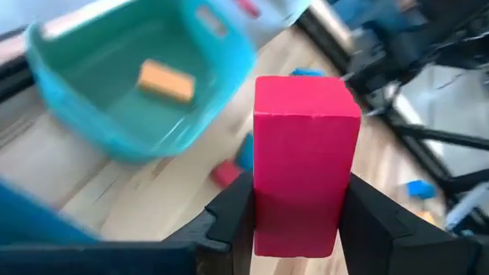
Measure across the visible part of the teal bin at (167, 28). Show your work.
Actual span: about 21.4 cm
Opposite edges: (51, 110), (243, 34)
Span in pixels = sqrt((243 - 51)^2 + (110 - 34)^2) = 206 px
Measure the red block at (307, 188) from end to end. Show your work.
Actual span: about 6.4 cm
Opposite edges: (307, 76), (307, 256)
Span in pixels = 256 - 76 = 180 px
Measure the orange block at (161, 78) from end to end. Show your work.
Actual span: about 6.1 cm
Opposite edges: (140, 71), (193, 90)
Span in pixels = sqrt((193 - 140)^2 + (90 - 71)^2) = 56 px
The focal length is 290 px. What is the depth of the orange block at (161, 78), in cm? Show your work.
Depth = focal length * actual span / span in pixels = 290 * 6.1 / 56 = 31.6 cm
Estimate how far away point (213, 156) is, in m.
0.35
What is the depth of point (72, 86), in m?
0.28
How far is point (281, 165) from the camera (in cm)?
8.5
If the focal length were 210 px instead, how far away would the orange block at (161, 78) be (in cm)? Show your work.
Depth = focal length * actual span / span in pixels = 210 * 6.1 / 56 = 22.9 cm
